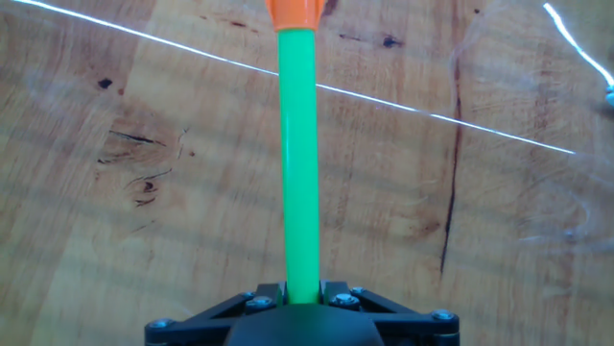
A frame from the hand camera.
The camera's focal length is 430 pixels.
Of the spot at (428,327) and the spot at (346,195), the spot at (428,327) is higher.
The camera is 0.33 meters above the table.
